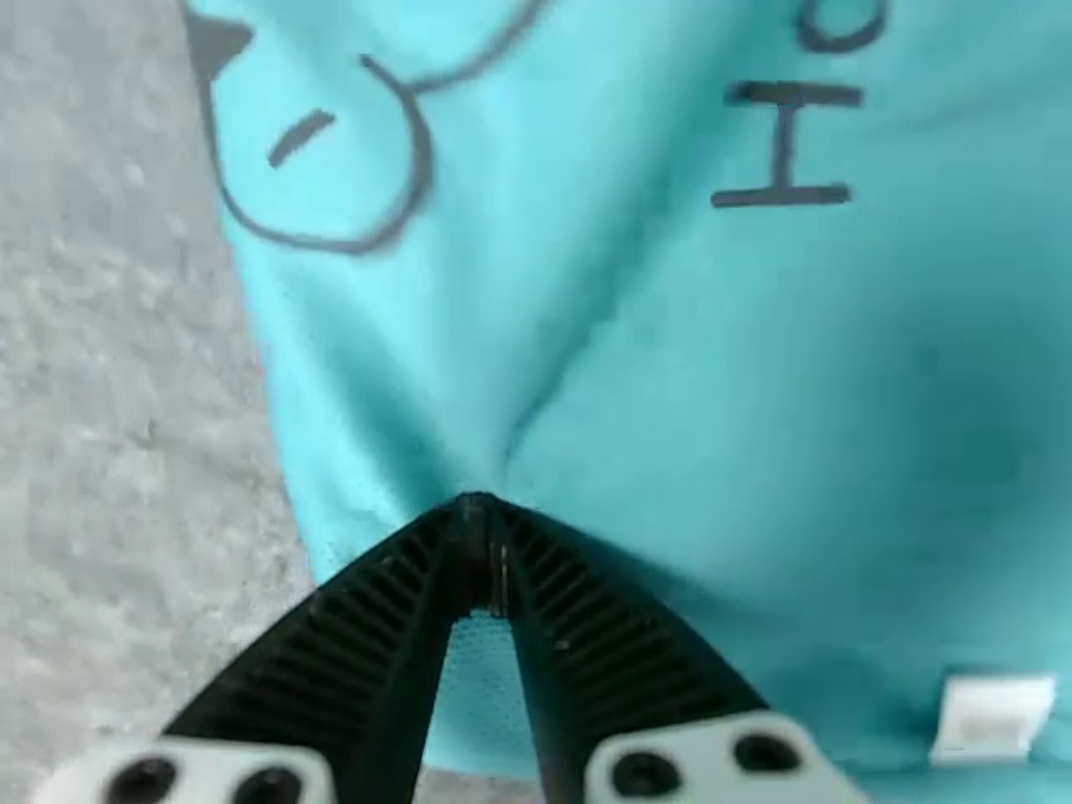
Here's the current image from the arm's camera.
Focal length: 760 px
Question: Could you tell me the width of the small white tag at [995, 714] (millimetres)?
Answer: Maybe 17 mm.

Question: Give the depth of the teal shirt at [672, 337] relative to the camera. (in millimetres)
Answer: It's 116 mm away.

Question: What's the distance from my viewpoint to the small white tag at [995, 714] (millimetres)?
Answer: Approximately 121 mm.

